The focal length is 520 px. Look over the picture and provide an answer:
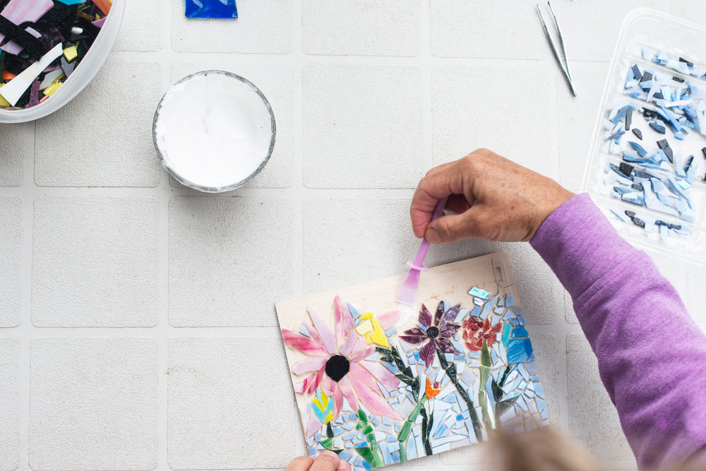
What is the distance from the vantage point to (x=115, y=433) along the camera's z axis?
64 cm

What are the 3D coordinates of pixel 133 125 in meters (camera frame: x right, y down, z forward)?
(-0.27, -0.14, 0.65)

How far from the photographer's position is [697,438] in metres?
0.51

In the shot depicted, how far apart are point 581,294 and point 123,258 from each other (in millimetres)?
546

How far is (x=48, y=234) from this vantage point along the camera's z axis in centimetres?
65

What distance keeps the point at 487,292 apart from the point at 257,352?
0.30 metres

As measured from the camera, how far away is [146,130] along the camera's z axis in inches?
25.7

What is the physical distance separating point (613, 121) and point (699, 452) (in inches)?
15.8

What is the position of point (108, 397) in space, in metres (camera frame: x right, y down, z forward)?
(-0.30, 0.20, 0.64)

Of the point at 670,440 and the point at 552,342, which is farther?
the point at 552,342

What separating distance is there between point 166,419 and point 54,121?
1.29 ft

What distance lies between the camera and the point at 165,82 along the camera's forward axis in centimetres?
66

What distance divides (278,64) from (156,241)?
27 centimetres

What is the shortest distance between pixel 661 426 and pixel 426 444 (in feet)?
0.85

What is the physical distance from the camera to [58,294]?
65 centimetres

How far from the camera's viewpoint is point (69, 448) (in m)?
0.64

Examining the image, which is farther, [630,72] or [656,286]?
[630,72]

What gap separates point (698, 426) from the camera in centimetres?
52

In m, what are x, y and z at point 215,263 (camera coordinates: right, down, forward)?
(-0.17, 0.04, 0.65)

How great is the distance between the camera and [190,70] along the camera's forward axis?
0.66 m

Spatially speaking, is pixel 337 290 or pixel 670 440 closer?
pixel 670 440
